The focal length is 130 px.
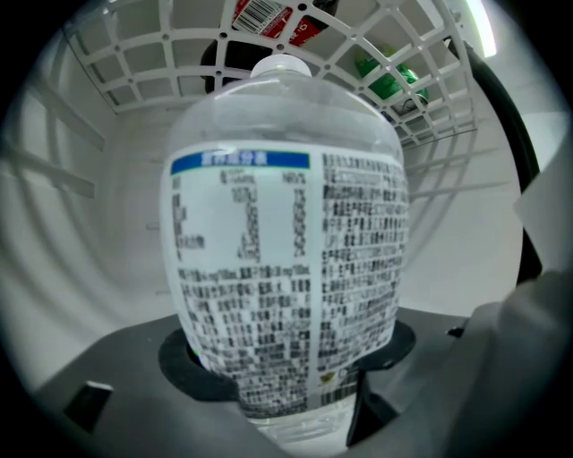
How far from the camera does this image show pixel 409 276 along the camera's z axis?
0.543 ft

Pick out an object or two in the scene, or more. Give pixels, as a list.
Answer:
- red label (269,17)
- clear drink bottle (286,260)
- green can (387,83)
- white wire shelf (403,99)
